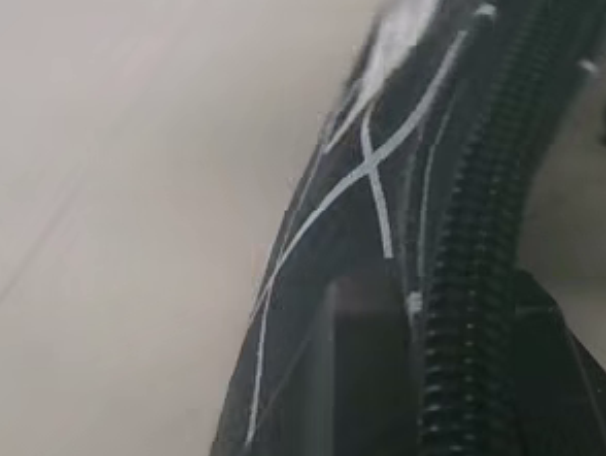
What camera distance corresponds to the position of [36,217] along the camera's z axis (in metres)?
0.313

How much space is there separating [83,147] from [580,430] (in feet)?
0.966

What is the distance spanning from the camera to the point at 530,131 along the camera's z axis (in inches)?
3.20

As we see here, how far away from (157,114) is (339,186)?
0.212 metres

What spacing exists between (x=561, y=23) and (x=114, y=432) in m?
0.159

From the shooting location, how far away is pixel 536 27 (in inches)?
3.45

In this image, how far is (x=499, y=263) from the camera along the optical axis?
0.237 feet

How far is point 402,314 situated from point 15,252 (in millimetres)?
256

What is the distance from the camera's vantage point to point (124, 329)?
236 millimetres

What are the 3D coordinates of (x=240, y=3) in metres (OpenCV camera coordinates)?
(-0.027, -0.096, 0.351)

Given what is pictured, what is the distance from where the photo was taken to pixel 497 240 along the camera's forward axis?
7.3 cm

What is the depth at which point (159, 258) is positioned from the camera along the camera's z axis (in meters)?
0.250

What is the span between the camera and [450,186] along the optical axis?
0.077 m

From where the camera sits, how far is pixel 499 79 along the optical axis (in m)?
0.084

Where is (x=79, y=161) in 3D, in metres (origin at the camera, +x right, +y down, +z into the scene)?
(-0.088, -0.026, 0.326)

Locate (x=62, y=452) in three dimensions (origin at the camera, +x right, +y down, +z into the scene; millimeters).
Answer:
(-62, 58, 212)
